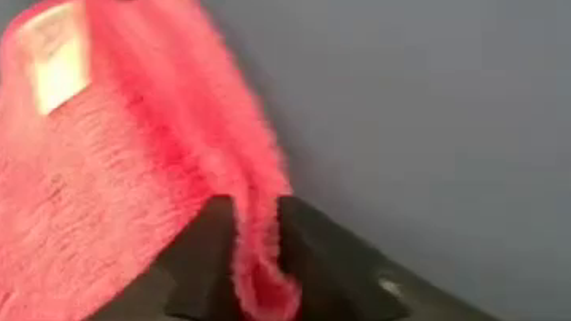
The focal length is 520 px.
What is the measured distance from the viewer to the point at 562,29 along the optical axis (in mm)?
119

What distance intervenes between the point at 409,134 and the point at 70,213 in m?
0.09

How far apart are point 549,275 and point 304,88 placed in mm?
71

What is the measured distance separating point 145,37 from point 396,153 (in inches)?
2.90

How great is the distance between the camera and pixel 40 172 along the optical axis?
141 mm

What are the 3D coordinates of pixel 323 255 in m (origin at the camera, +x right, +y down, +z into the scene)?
(0.005, 0.014, 0.080)

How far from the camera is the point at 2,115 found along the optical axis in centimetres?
14.8

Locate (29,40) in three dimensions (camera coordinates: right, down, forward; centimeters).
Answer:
(-7.9, -3.7, 14.7)

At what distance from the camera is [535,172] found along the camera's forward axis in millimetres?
112

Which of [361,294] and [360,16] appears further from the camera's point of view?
[360,16]

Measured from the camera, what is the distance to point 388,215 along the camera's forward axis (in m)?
0.12

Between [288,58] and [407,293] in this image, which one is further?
[288,58]

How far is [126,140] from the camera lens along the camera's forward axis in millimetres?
132

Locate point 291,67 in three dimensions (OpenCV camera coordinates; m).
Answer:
(0.001, -0.026, 0.147)

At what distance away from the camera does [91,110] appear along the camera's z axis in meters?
0.14

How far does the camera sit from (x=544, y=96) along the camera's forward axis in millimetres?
116

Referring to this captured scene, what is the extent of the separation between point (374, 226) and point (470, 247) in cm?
2.0

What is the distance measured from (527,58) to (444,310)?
0.08 metres

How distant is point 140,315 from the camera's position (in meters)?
0.06
